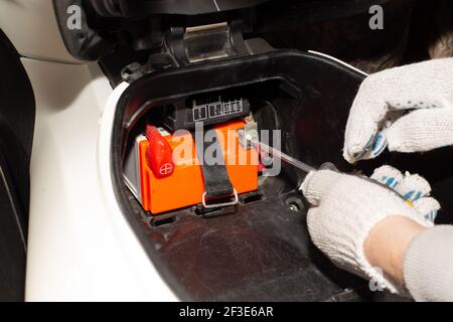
Give me the range from the camera to pixel [11, 150]. I need it in cm. Leave out the unit.
84.2
Is it more than 60 centimetres from the camera to the orange motorcycle battery at [187, 170]? (Y/N)
Y
In this picture, how far from the camera is pixel [52, 260] in cm? Leave out the unit.
65.9
Is the screwdriver at [302, 164] more than 37 centimetres from where the picture was taken? (Y/N)
Y
Calculate the distance from pixel [374, 202] to the screwdriver at [302, 164]. I need it in cm. Leave out the unit.
21.2
